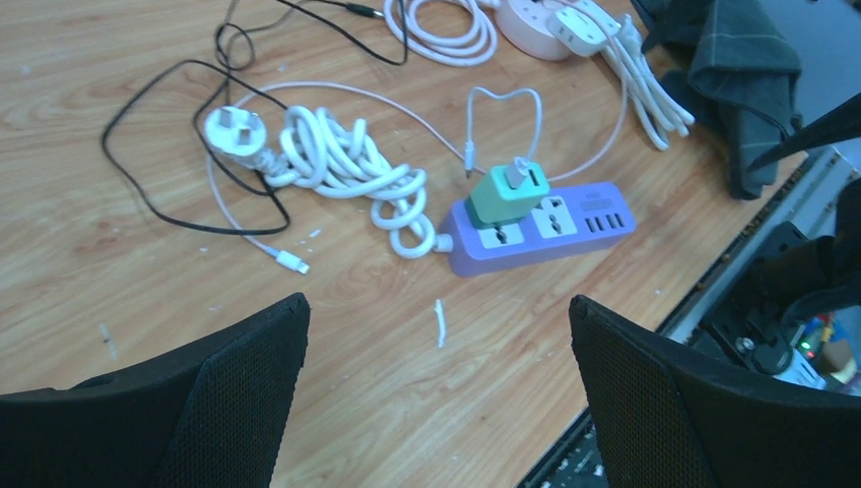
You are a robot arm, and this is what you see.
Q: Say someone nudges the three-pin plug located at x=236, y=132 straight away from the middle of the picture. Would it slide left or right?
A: left
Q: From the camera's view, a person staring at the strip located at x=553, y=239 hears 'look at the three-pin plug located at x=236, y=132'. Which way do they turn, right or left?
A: left
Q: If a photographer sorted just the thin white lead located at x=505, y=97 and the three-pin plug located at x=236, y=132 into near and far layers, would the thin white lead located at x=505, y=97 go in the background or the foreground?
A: the background
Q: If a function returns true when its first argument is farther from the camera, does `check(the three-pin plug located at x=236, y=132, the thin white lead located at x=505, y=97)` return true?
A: no
